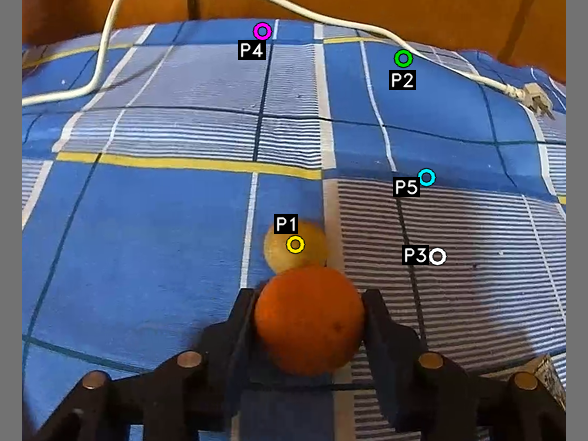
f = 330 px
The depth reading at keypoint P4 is 0.268 m.
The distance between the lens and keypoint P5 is 0.181 m.
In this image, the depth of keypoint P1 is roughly 0.125 m.
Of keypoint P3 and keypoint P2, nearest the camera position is keypoint P3.
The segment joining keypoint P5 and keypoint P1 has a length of 0.102 m.
